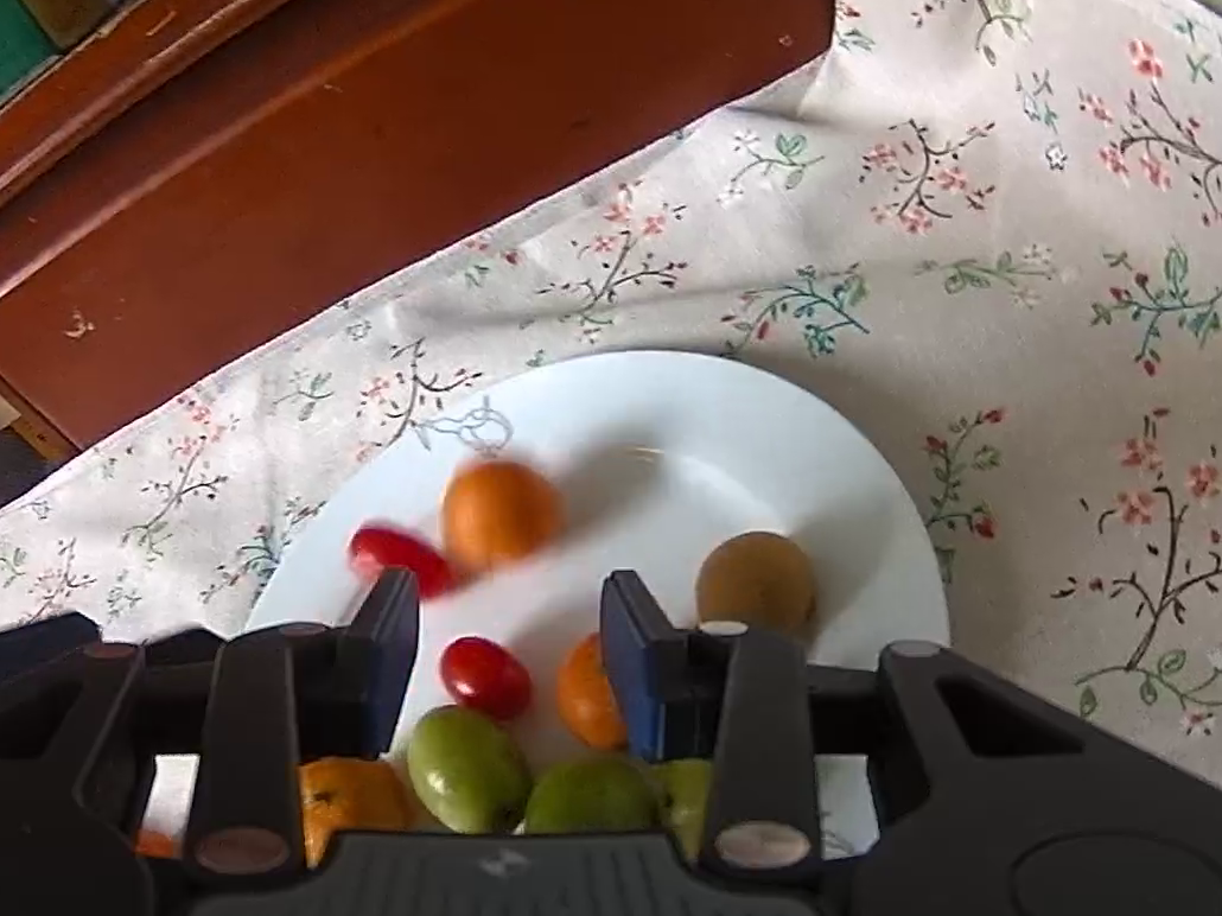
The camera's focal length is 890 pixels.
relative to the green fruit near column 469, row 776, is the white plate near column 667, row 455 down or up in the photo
up
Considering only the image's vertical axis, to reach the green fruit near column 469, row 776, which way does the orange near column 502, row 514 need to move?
down
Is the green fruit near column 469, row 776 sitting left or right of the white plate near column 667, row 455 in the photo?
left
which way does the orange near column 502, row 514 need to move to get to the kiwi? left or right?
right
